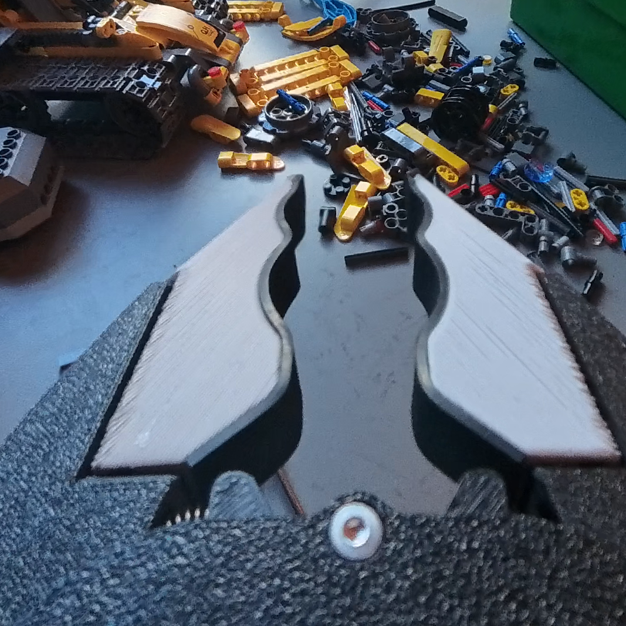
<question>For this photo, is the point at [232, 371] or the point at [267, 185] closer to the camera?</question>
<answer>The point at [232, 371]</answer>
<question>For the point at [79, 348] and the point at [152, 140], whose distance to the camera is larger?</question>
<answer>The point at [152, 140]</answer>
<question>Does the point at [56, 284] fall at a range of less than 40 cm from the camera?</question>
<answer>Yep</answer>
<question>Roughly how far is the point at [56, 284] from the point at [232, 371] in the actual scene? A rough figure will do.</question>
<answer>About 20 cm</answer>
<question>Is the point at [413, 119] less than 10 cm from the camera?</question>
<answer>Nope</answer>
